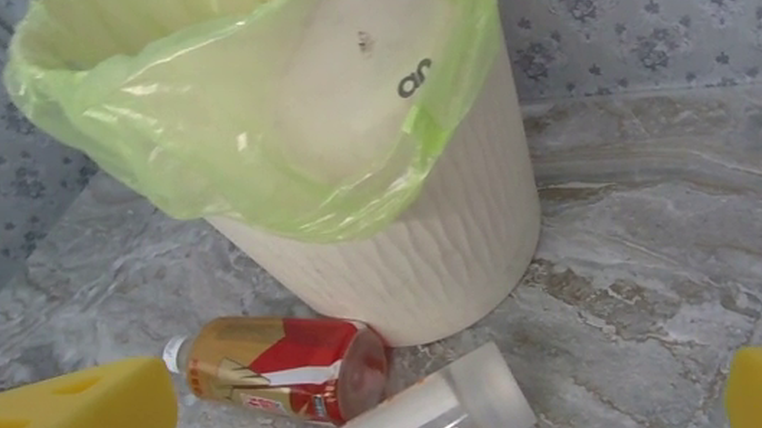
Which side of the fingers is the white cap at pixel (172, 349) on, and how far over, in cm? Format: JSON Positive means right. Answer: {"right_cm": -22.0}
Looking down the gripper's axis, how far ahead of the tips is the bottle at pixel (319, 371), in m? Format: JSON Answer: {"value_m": 0.210}
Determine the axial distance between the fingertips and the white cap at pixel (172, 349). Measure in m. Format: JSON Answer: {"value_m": 0.277}
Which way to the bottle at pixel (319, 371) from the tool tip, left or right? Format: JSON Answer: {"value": "left"}
